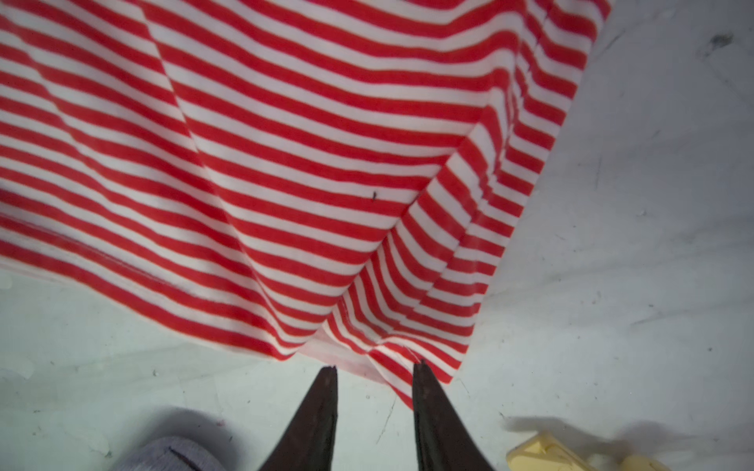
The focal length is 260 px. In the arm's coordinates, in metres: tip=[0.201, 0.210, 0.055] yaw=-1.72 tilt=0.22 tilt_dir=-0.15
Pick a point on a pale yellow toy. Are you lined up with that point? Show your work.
Pale yellow toy: pixel (540, 453)
Spot straight below the gripper: (374, 328)
Offset right in the picture ≈ 0.092 m
Offset up in the picture ≈ -0.074 m
Picture right, in the arm's axes = (cos(yaw), sin(yaw)) = (cos(-1.72), sin(-1.72)) = (-0.149, -0.989)
Picture up, in the arm's axes = (-sin(yaw), cos(yaw)) = (0.989, -0.149)
Move = offset right × picture right + offset up × picture up = 0.092 × (-0.149, -0.989) + (-0.074) × (0.989, -0.149) = (-0.087, -0.080) m
New position = tip + move = (0.201, 0.210) + (-0.087, -0.080) = (0.114, 0.130) m
Length of the move = √((-0.087)² + (-0.080)²) = 0.118 m
Lined up (within 0.02 m)? 0.118 ≥ 0.02, so no
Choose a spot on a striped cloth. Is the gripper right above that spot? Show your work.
Striped cloth: pixel (273, 169)
Spot straight below the gripper: (374, 328)
Offset right in the picture ≈ -0.041 m
Offset up in the picture ≈ 0.069 m
Picture right, in the arm's axes = (cos(yaw), sin(yaw)) = (cos(-1.72), sin(-1.72)) = (-0.149, -0.989)
Picture up, in the arm's axes = (-sin(yaw), cos(yaw)) = (0.989, -0.149)
Move = offset right × picture right + offset up × picture up = -0.041 × (-0.149, -0.989) + 0.069 × (0.989, -0.149) = (0.074, 0.030) m
New position = tip + move = (0.201, 0.210) + (0.074, 0.030) = (0.275, 0.240) m
Length of the move = √(0.074² + 0.030²) = 0.080 m
Lined up (within 0.02 m)? 0.080 ≥ 0.02, so no
